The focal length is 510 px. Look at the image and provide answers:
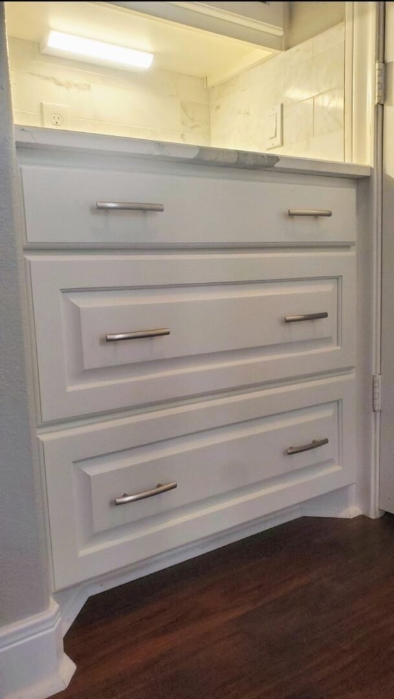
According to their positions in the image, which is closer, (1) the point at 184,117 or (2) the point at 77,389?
(2) the point at 77,389

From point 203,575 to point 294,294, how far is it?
64 centimetres

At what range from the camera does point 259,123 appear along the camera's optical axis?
155 centimetres

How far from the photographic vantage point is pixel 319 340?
47.1 inches

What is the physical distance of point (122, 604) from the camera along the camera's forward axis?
3.30ft

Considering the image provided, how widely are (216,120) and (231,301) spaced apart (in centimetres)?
93

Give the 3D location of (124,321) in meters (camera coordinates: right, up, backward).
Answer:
(-0.13, 0.05, -0.91)

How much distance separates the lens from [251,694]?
0.77 m

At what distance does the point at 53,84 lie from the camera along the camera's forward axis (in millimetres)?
1418

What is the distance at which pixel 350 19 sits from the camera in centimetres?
35

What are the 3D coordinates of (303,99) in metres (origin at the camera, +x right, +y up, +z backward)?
(0.29, 0.68, -1.39)

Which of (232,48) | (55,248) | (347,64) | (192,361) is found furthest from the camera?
(232,48)

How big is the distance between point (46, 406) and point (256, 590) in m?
0.58

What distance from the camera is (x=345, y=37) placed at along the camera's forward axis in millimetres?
1182

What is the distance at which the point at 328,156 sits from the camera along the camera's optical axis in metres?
1.31

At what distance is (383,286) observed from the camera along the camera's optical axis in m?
1.23

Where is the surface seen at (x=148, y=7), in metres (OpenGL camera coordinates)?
(-0.03, 0.18, -0.27)

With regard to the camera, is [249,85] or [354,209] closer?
[354,209]

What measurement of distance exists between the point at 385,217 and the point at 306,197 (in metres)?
0.22

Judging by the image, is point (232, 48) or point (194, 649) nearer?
point (194, 649)

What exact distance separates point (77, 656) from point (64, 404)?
43cm

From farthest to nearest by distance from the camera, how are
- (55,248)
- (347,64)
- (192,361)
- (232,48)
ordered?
(232,48) → (347,64) → (192,361) → (55,248)

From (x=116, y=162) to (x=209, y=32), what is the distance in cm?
25
